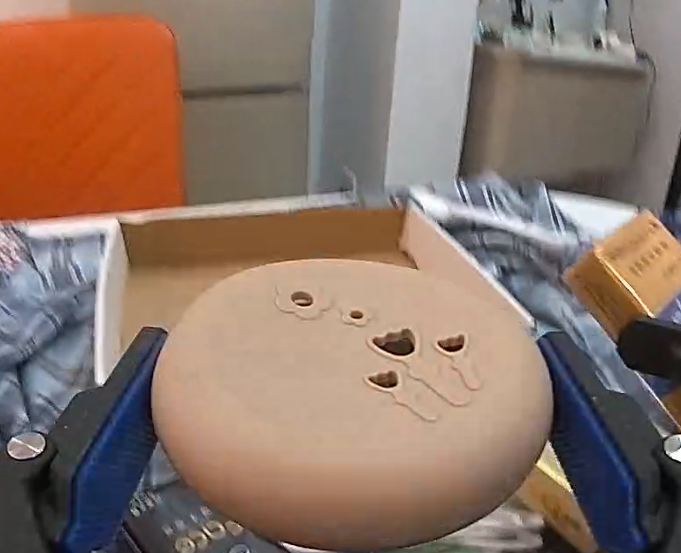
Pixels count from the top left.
From this vantage point, how far off is pixel (403, 285)?
=> 12.6cm
At what distance from the camera does pixel (328, 532) appear?
=> 8.1cm
Check the photo: how much farther is pixel (479, 40) than pixel (598, 351)?
=> 106.3cm
In terms of depth, which comes first from the camera: pixel (538, 146) or pixel (174, 205)?
=> pixel (174, 205)
Please report the distance between the lens and pixel (301, 476).
=> 8.1cm
Any idea how far pixel (328, 532) is from pixel (479, 40)?
=> 155.5cm
